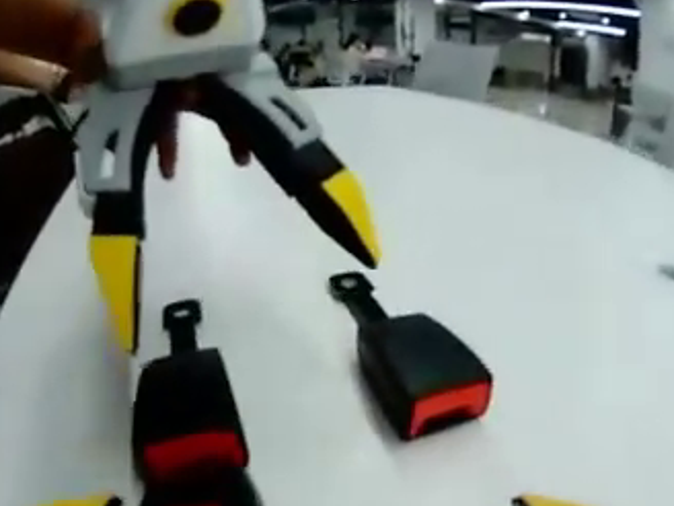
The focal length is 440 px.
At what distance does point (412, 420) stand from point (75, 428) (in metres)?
0.179

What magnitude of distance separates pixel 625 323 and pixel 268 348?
0.261 m

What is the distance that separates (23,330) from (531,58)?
21.159 feet

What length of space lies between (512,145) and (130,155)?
2.541 feet

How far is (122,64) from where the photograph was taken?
0.535ft

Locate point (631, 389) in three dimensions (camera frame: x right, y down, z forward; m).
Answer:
(0.184, 0.075, 0.211)

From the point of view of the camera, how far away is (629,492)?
150 mm

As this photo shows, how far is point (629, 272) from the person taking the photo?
0.341m

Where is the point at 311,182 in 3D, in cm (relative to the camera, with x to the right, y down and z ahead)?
(-1.2, -3.3, 19.9)

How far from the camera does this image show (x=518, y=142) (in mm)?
813

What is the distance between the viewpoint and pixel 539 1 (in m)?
4.936

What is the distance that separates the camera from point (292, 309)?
0.294 meters

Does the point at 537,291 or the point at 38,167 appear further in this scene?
the point at 38,167

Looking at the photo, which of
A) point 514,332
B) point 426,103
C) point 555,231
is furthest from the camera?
point 426,103

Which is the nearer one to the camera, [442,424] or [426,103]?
[442,424]

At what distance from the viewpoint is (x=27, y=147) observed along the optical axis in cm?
88.6

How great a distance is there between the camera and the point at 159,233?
0.423 meters

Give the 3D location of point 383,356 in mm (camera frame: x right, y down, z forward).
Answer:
(23, 51, 209)

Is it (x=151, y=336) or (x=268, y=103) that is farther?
(x=151, y=336)

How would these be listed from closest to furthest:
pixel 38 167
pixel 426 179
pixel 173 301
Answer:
pixel 173 301
pixel 426 179
pixel 38 167

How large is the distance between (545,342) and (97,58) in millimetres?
311

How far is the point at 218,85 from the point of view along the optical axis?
0.201 m

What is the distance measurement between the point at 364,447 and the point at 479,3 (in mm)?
6755
